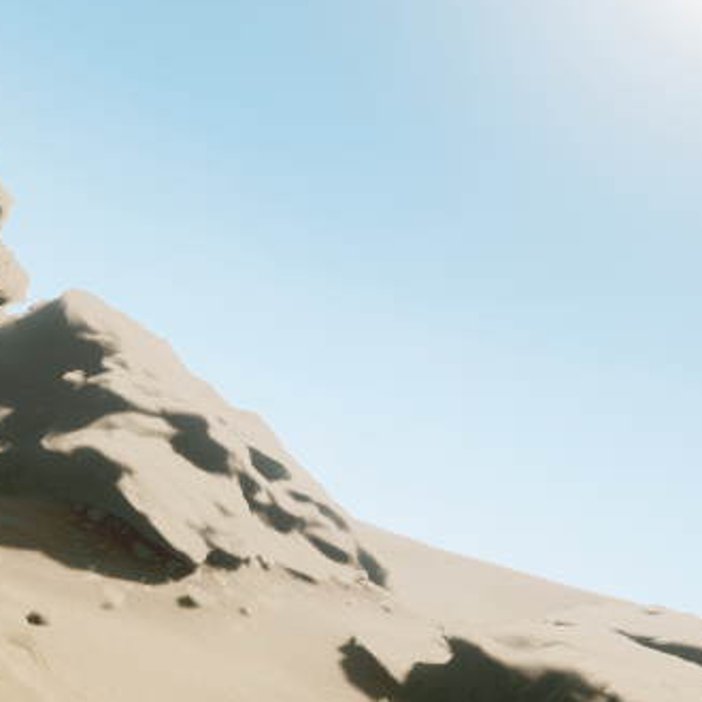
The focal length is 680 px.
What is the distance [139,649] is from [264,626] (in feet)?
40.7

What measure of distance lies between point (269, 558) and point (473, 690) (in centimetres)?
2283

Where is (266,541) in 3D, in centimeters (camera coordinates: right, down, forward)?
(-733, 1636, 5641)

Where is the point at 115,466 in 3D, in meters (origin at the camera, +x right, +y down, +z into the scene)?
(-17.17, 8.54, 47.75)

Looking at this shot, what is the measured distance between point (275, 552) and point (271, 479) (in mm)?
8326

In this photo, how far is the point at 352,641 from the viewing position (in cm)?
4344

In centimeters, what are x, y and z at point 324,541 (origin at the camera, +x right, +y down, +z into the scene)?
(-268, 1780, 6167)

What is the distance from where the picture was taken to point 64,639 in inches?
1195

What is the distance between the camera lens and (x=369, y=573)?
6366 centimetres

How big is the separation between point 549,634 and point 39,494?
1451 inches

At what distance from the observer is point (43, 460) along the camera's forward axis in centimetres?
5038

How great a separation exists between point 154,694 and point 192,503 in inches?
859

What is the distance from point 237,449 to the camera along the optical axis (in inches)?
2263

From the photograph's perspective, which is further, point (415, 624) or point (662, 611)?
point (415, 624)

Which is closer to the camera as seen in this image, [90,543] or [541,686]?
[541,686]

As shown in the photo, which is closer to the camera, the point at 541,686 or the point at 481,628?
the point at 541,686

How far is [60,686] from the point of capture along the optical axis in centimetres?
919

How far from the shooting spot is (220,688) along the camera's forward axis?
3123cm

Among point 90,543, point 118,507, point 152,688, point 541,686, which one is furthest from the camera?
point 118,507

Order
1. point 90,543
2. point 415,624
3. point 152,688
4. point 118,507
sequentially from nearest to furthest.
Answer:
point 152,688 < point 90,543 < point 118,507 < point 415,624

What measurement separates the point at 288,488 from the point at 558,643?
3426 centimetres

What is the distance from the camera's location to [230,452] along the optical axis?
56.9 meters

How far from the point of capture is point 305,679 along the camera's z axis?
121ft
